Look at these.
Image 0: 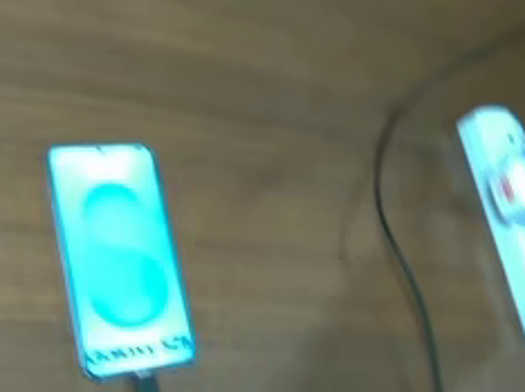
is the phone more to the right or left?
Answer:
left
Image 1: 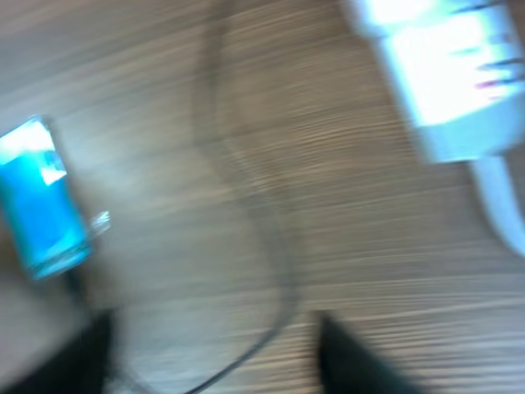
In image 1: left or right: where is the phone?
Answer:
left
